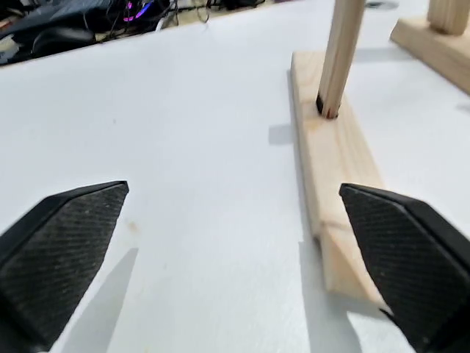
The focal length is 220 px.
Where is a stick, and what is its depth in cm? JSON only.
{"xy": [335, 82], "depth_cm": 15.9}
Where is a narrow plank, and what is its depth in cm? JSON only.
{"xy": [335, 154], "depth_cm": 15.3}
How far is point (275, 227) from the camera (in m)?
0.14
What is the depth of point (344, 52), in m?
0.14
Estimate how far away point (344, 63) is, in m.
0.15
